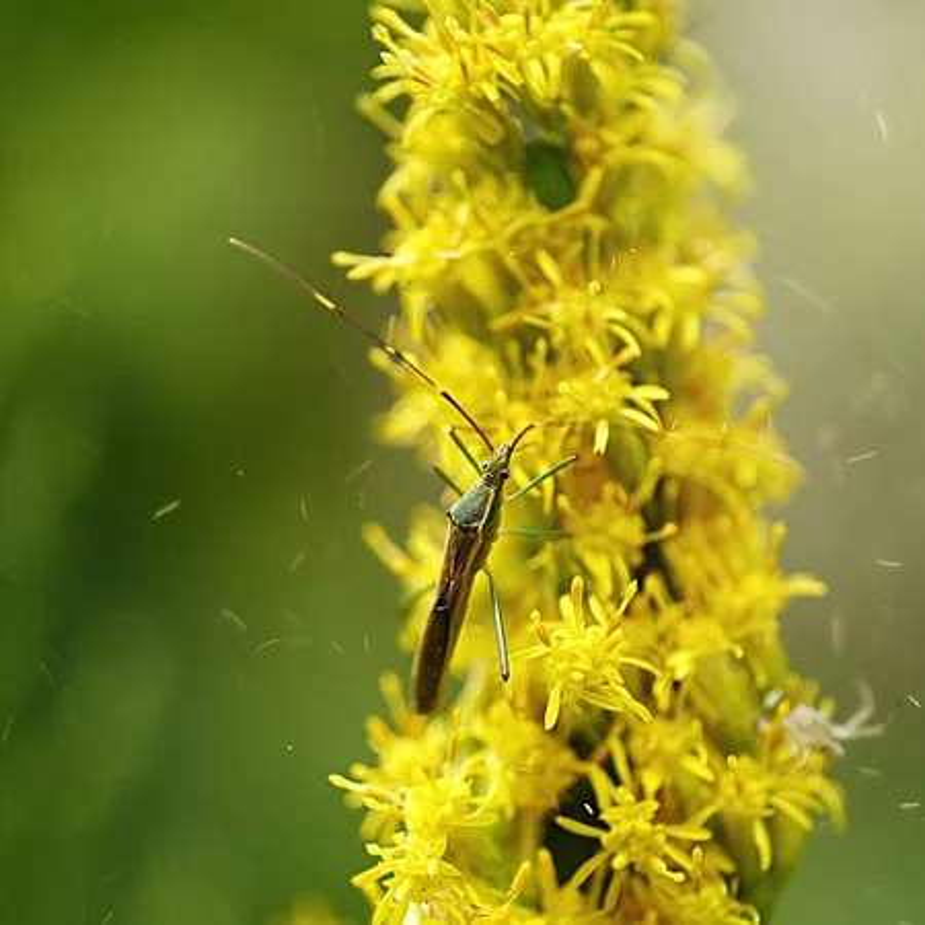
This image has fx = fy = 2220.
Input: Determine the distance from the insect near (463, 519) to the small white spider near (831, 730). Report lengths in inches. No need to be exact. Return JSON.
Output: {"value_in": 1}
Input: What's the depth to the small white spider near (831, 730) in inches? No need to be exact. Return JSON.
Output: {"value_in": 5}
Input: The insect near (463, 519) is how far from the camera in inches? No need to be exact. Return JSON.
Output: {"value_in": 5}
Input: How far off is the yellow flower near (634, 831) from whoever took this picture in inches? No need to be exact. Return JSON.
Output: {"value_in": 5}
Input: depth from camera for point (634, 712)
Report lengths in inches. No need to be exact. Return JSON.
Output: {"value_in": 5}
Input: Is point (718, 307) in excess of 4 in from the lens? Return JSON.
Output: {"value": true}
